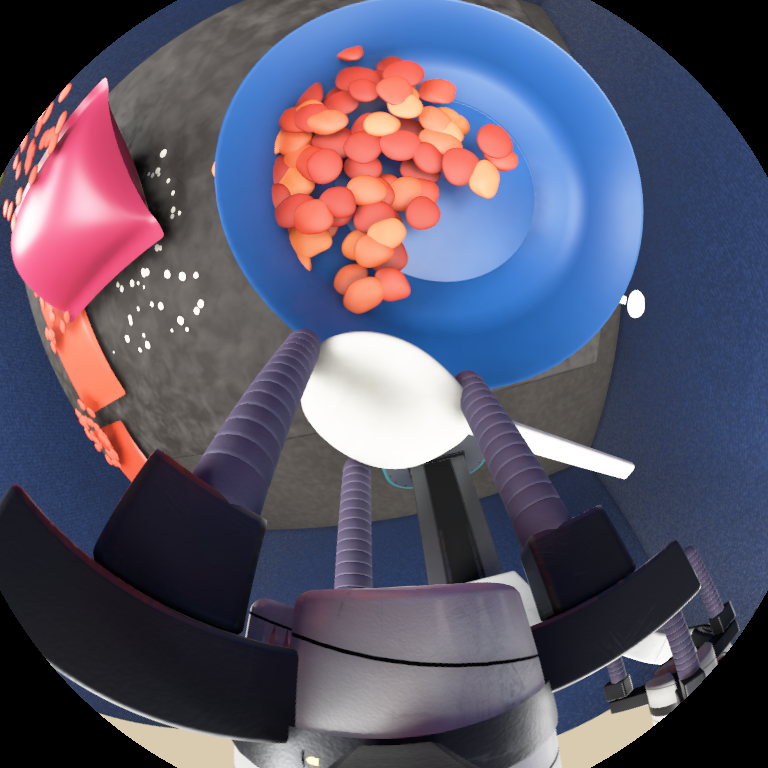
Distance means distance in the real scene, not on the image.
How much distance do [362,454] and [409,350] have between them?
0.061 meters

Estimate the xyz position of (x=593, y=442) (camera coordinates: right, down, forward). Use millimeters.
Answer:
(1639, 458, 1564)

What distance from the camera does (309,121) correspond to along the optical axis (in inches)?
6.05

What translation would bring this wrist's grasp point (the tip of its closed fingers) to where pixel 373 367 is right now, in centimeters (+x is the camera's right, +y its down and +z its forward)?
(-0.1, -1.5, -3.1)

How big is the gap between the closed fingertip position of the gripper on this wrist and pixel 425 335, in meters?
0.173

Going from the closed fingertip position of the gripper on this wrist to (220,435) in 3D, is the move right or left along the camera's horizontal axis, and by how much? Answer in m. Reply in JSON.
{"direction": "left", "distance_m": 0.032}

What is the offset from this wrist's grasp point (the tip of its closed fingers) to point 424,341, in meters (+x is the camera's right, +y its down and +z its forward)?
(0.049, -0.055, 0.145)

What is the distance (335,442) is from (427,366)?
0.062 metres

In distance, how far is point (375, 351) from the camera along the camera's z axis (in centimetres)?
10.8

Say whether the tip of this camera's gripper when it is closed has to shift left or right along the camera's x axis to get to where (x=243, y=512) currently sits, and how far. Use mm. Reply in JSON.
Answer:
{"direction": "left", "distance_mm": 21}

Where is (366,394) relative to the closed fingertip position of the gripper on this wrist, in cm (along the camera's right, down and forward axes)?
(-0.4, -0.4, -2.7)

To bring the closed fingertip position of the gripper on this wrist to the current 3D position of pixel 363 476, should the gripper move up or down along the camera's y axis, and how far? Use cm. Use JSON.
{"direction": "down", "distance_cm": 4.4}

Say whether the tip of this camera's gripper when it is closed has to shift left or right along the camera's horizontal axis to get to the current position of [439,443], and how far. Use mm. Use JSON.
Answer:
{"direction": "right", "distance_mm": 31}

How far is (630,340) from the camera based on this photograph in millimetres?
1030

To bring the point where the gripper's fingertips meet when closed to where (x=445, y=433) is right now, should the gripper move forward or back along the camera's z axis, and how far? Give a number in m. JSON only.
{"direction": "back", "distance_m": 0.019}

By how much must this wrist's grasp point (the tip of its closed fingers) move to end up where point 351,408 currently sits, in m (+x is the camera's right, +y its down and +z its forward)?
(-0.011, 0.003, -0.022)

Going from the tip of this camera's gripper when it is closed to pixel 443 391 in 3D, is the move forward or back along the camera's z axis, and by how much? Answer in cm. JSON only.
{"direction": "back", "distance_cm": 2.7}

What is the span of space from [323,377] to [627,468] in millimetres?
240

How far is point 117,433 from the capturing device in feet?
1.343

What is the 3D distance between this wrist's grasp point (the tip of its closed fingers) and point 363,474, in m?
0.044
